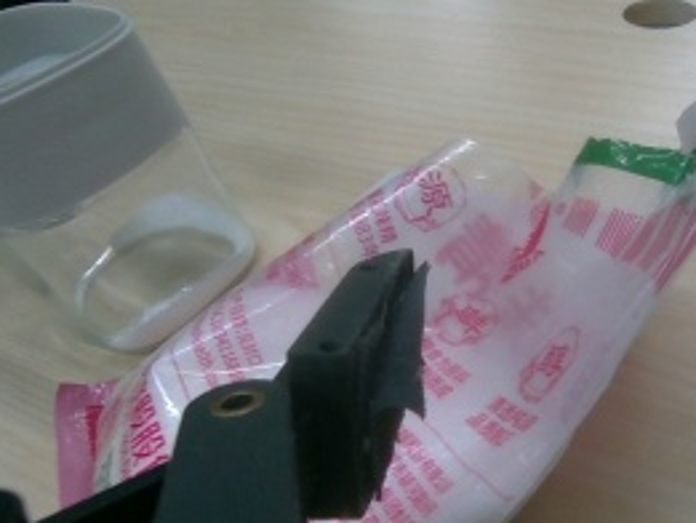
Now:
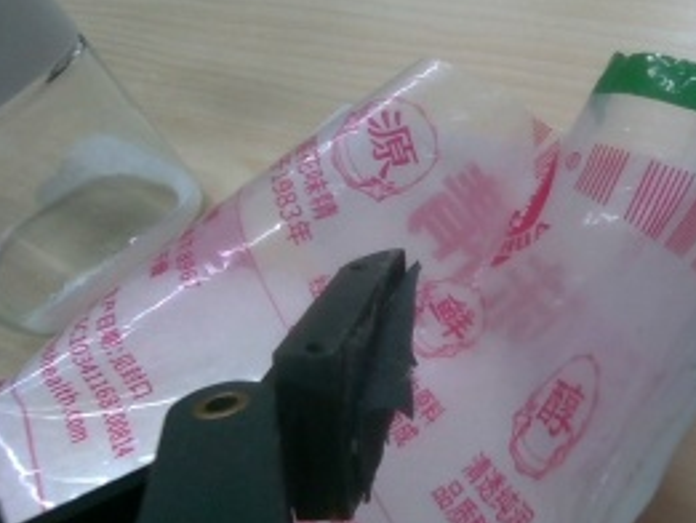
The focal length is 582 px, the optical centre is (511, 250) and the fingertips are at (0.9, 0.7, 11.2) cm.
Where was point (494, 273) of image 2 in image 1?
[502, 288]
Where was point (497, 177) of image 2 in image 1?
[501, 224]
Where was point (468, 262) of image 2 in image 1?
[481, 285]
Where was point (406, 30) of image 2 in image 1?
[418, 117]
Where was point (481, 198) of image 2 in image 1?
[489, 240]
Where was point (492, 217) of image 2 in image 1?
[497, 252]
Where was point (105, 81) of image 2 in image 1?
[197, 153]
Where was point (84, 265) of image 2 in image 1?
[155, 299]
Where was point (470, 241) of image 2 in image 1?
[482, 271]
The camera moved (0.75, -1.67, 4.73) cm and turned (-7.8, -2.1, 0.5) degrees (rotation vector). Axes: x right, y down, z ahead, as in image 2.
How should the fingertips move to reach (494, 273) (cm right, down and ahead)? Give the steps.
Match in image 1: (502, 288)
Lens distortion: small
Without the rotation = (502, 288) rotated by (7.8, 2.1, -0.5) degrees = (523, 209)
Disparity in y = 209 − 273 = -64 px
Pixels from centre = 209 − 250 = -41 px
Depth = (focal length × move down − pixels from centre × move ahead) ÷ disparity = (582 × (-1.67) − (-41) × 4.73) ÷ (-64) = (-971.94 − (-193.93)) ÷ (-64) = -778.01 ÷ (-64) = 12.2 cm
Right of the camera = (x − centre x) × depth ÷ focal length = (494 − 511) × 12.2 ÷ 582 = -0.4 cm
Down from the camera = (y − centre y) × depth ÷ focal length = (273 − 250) × 12.2 ÷ 582 = 0.5 cm
From the fingertips = (right, down, depth) − fingertips = (-0.4, 0.5, 12.2) − (0.9, 0.7, 11.2) = (-1.3, -0.2, 1.0) cm
Between the fingers? maybe
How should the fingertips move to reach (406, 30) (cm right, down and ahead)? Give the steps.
Match in image 1: (418, 117)
Lens distortion: small
Without the rotation = (418, 117) rotated by (7.8, 2.1, -0.5) degrees = (435, 32)
Disparity in x = 435 − 406 = 29 px
Pixels from centre = 435 − 511 = -76 px
Depth = (focal length × move right − pixels from centre × move ahead) ÷ disparity = (582 × 0.75 − (-76) × 4.73) ÷ 29 = (436.5 − (-359.48)) ÷ 29 = 795.98 ÷ 29 = 27.4 cm
Right of the camera = (x − centre x) × depth ÷ focal length = (406 − 511) × 27.4 ÷ 582 = -4.9 cm
Down from the camera = (y − centre y) × depth ÷ focal length = (30 − 250) × 27.4 ÷ 582 = -10.4 cm
From the fingertips = (right, down, depth) − fingertips = (-4.9, -10.4, 27.4) − (0.9, 0.7, 11.2) = (-5.8, -11.1, 16.2) cm
Between the fingers? no
